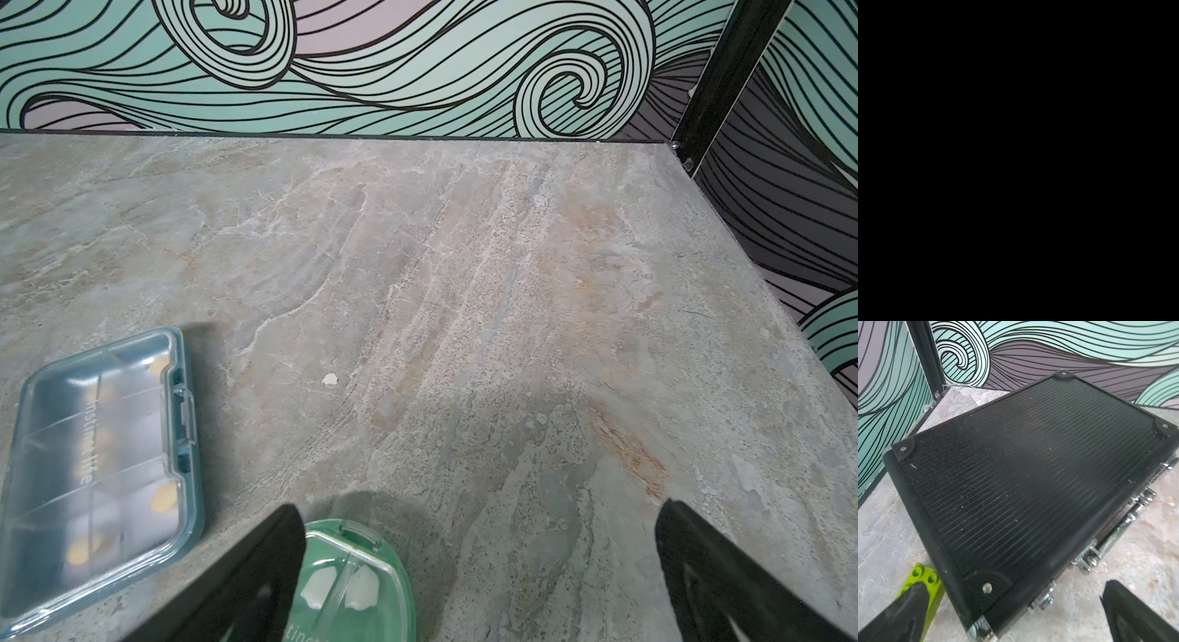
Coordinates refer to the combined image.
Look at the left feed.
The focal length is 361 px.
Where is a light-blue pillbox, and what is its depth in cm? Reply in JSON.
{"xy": [97, 472], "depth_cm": 17.1}
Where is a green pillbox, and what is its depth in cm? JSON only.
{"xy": [355, 584], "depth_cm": 14.3}
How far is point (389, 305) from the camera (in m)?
0.25
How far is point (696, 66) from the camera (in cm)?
38.5
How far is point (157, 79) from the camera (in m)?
0.34
